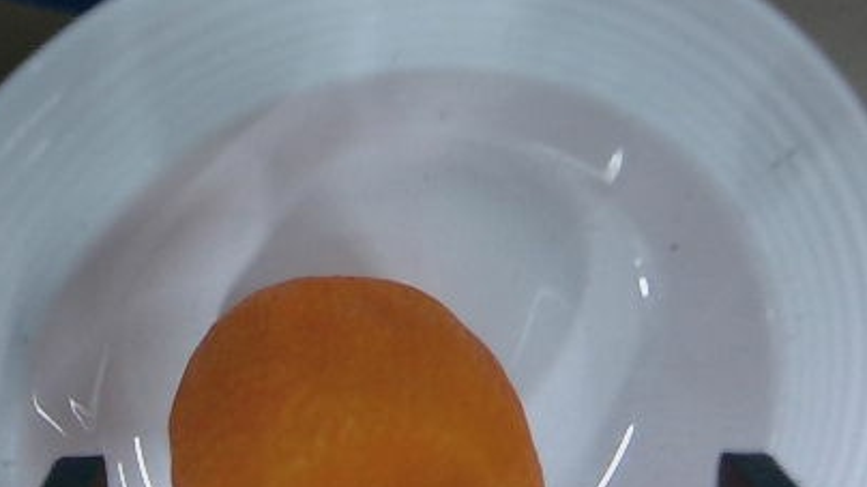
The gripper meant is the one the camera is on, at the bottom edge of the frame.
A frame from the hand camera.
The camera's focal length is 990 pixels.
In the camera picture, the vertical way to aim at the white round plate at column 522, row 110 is up.
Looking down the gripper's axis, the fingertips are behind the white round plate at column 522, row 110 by 4.3 centimetres.
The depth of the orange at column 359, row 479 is 16.3 centimetres.
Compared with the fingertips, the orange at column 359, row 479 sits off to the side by 0.7 centimetres to the left.
